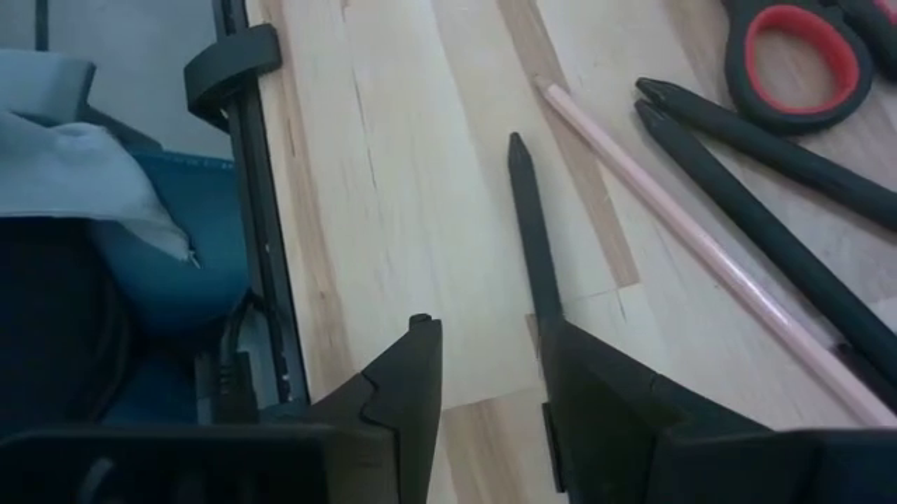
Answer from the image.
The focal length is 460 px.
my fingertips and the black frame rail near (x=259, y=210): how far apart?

157 mm

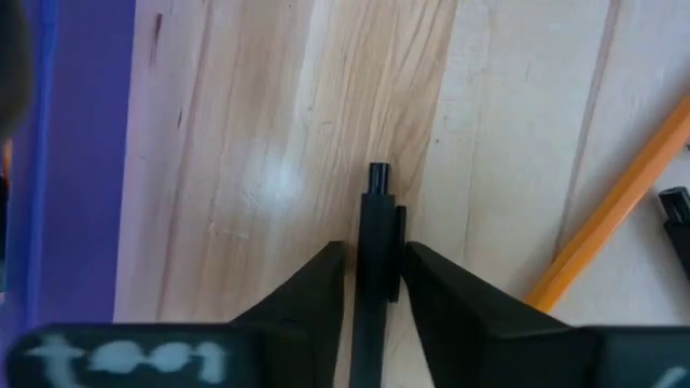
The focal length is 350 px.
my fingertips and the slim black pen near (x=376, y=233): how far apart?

23 mm

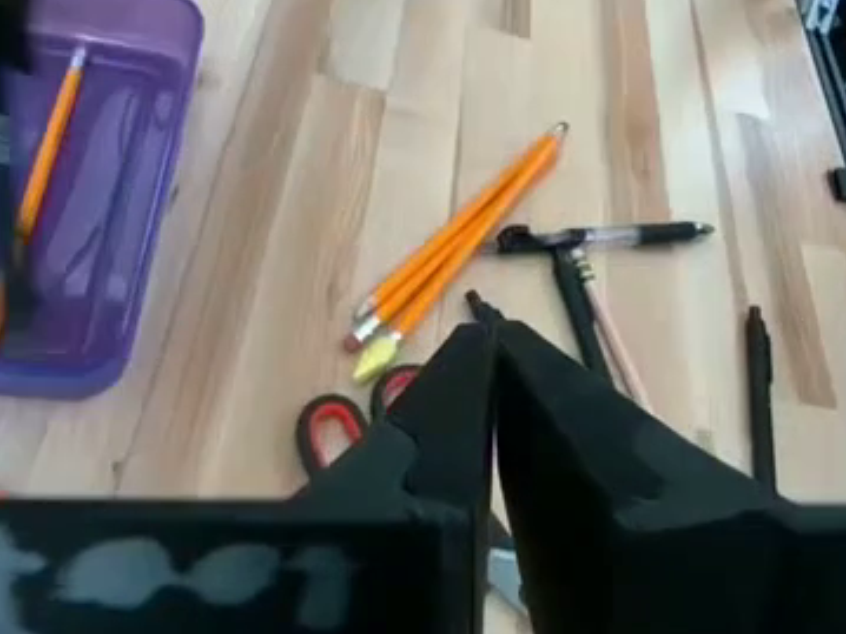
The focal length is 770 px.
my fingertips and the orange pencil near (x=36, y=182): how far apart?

310 mm

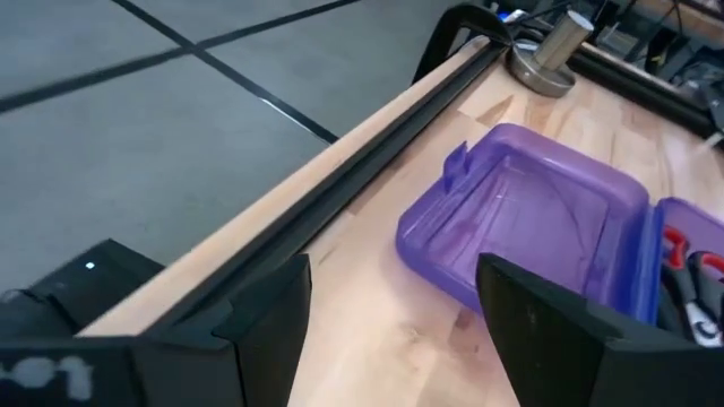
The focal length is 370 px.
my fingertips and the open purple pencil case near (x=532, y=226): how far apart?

216 mm

